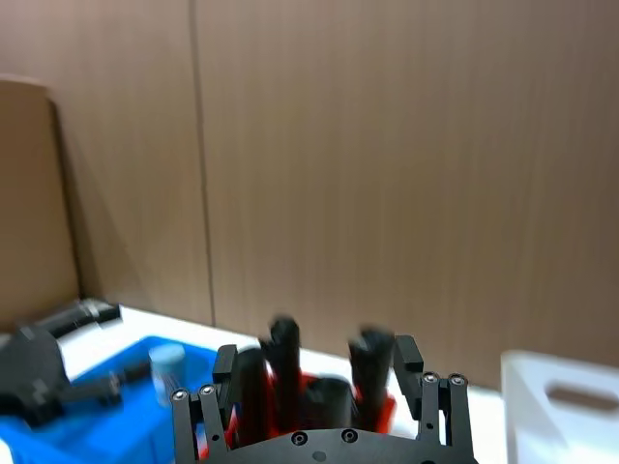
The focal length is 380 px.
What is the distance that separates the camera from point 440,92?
0.539 metres

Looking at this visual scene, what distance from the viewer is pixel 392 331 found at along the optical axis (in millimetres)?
651

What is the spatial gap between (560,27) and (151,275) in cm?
84.4

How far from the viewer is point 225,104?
0.680m

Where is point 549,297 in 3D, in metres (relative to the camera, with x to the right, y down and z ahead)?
(0.347, 0.093, 0.541)

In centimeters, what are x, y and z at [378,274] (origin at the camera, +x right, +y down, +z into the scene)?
(11.8, 6.9, 63.8)

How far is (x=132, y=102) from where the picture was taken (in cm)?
76.1

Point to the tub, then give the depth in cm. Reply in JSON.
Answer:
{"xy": [165, 369], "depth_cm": 54.4}

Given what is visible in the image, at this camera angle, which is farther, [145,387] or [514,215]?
[145,387]

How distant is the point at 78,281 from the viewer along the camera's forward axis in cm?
94.9

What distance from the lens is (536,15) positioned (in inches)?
18.64

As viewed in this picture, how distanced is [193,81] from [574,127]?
60.5 centimetres

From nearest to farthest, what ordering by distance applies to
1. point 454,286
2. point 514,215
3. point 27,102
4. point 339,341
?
1. point 514,215
2. point 454,286
3. point 339,341
4. point 27,102

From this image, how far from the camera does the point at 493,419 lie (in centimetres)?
54.7

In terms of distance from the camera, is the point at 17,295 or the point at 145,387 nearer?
the point at 145,387

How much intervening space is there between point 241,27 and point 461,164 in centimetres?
42.2

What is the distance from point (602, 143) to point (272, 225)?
0.501m

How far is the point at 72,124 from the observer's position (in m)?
0.839
